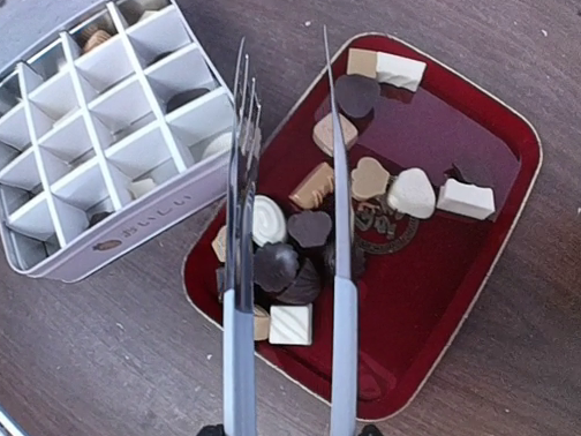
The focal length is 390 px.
What is the distance between the camera and the dark red tray at (485, 271)? Answer in a sentence.
Relative to the camera, the dark red tray at (485, 271) sits at a depth of 8.9 inches.

Can you see whether point (306, 119) or point (424, 408) is farther from the camera? Answer in a sentence.
Out of point (306, 119) and point (424, 408), the one further from the camera is point (306, 119).

What depth would a depth sensor at the camera report for point (44, 267)? Answer in a sentence.
The distance between the camera and point (44, 267) comes out to 8.2 inches.

Depth of point (301, 381) from the viewer? Tell me briefly.
Measured from the camera, point (301, 381) is 8.7 inches away.

What is the depth value of point (330, 15)? Tell me briefly.
Point (330, 15) appears at a camera distance of 11.8 inches.

Let me know the depth of point (120, 423). Tell me briefly.
The photo places point (120, 423) at a depth of 9.3 inches.

How far does point (87, 433) lie from the point of view of this shot? Answer in a sentence.
Seen from the camera, point (87, 433) lies at a depth of 9.2 inches.

